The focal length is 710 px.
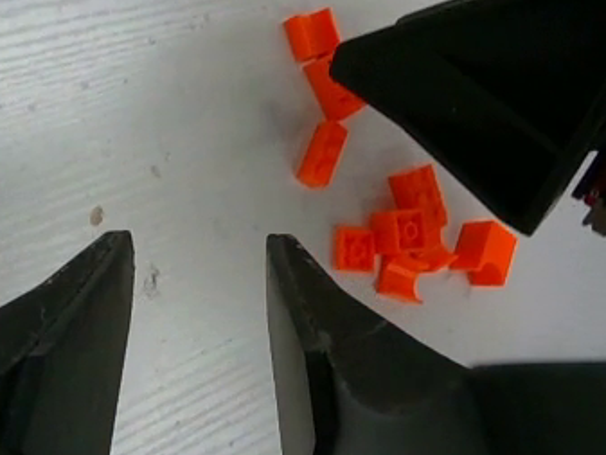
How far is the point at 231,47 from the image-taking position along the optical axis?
0.24 meters

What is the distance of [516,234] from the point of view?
321 millimetres

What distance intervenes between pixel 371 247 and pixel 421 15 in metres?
0.10

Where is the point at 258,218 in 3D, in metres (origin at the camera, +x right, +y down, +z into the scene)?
(-0.016, -0.003, 0.244)

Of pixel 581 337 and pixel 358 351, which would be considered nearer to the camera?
pixel 358 351

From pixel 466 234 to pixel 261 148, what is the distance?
0.331 feet

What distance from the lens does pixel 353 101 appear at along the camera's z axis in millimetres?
261

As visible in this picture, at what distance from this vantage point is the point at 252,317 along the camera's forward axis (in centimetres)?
24.1

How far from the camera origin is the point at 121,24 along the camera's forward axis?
217 millimetres

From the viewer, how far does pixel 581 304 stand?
34.7 centimetres

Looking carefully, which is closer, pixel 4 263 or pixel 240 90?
pixel 4 263

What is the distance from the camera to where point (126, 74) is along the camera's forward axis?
0.713 feet

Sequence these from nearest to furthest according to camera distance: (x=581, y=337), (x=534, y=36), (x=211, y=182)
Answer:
1. (x=534, y=36)
2. (x=211, y=182)
3. (x=581, y=337)

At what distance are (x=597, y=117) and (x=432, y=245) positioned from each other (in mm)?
124

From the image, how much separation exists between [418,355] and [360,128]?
195mm

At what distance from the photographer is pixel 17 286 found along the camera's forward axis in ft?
0.64

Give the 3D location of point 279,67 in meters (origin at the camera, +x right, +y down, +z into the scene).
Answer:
(-0.009, -0.058, 0.252)

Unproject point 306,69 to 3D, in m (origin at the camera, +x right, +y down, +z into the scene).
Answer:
(0.001, -0.059, 0.258)

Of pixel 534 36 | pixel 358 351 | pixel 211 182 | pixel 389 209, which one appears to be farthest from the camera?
pixel 389 209

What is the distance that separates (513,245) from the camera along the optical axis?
0.30m

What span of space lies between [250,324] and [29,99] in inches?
4.04

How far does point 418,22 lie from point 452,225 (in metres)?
0.12
